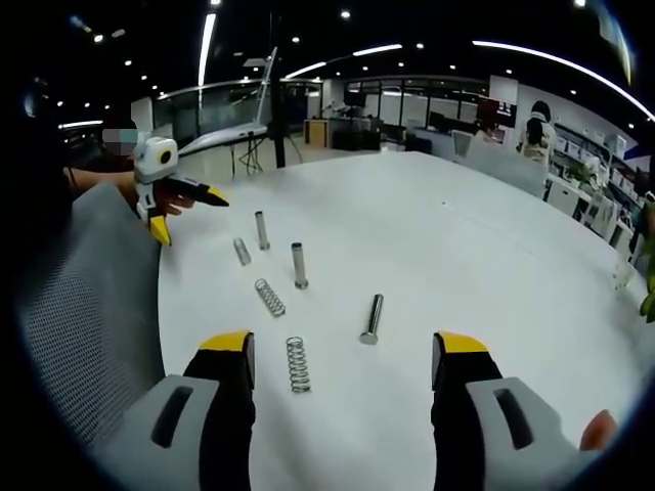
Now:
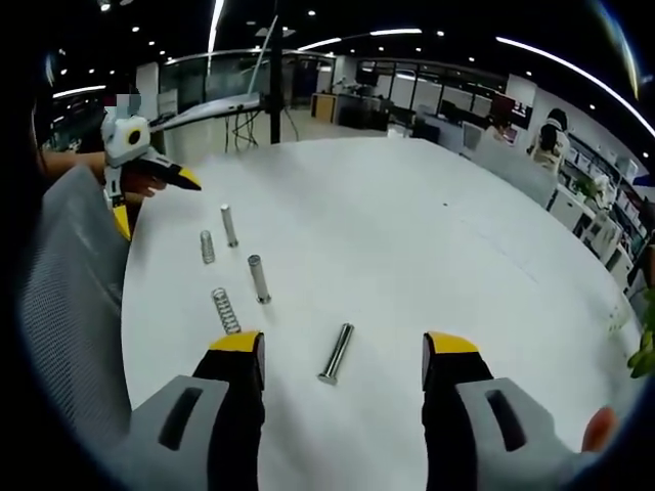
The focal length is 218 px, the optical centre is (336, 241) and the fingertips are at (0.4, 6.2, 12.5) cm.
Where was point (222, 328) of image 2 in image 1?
[267, 312]
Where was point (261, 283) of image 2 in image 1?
[301, 269]
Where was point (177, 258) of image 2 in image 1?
[213, 263]
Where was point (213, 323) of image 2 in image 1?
[258, 309]
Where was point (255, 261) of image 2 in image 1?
[297, 247]
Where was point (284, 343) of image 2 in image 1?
[325, 316]
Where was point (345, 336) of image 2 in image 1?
[379, 303]
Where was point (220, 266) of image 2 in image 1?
[256, 266]
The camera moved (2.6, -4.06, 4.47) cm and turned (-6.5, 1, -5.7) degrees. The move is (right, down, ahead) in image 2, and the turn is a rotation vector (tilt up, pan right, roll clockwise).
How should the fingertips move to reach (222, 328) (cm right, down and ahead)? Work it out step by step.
Same point in image 1: (267, 312)
Lens distortion: too large to triangulate
Estimated depth ≈ 17.6 cm
Right of the camera ≈ -11.0 cm
Down from the camera ≈ 8.4 cm
From the fingertips = (right, down, depth) - fingertips = (-11.0, 8.4, 17.6) - (0.4, 6.2, 12.5) = (-11.4, 2.2, 5.1) cm
Between the fingers? no
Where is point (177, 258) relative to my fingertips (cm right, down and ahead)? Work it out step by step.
Same point in image 1: (213, 263)
Lens distortion: too large to triangulate
Estimated depth ≈ 23.4 cm
Right of the camera ≈ -21.3 cm
Down from the camera ≈ 2.2 cm
From the fingertips = (right, down, depth) - fingertips = (-21.3, 2.2, 23.4) - (0.4, 6.2, 12.5) = (-21.7, -4.0, 10.9) cm
Between the fingers? no
